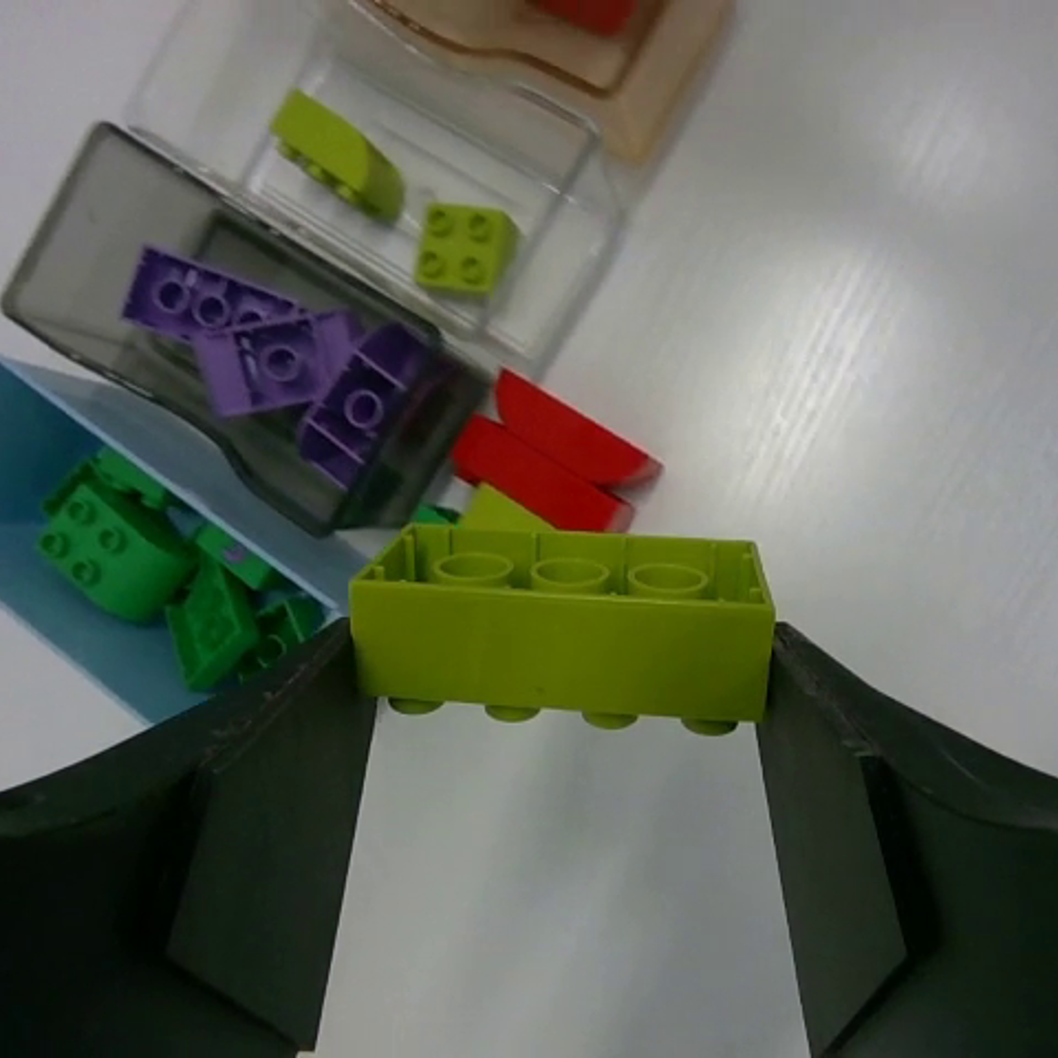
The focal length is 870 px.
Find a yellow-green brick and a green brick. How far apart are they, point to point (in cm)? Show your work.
Yellow-green brick: pixel (314, 133), depth ≈ 32.2 cm
Green brick: pixel (470, 243), depth ≈ 32.0 cm
Gap in the image plane ≈ 7.3 cm
Depth gap = 32.2 − 32.0 = 0.2 cm
Total distance = √(gap in the image plane² + depth gap²) = √(7.3² + 0.2²) = 7.3 cm
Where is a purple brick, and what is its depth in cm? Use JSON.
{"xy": [347, 424], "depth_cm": 30.9}
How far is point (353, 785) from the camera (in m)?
0.131
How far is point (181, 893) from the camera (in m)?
0.077
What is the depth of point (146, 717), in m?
0.290
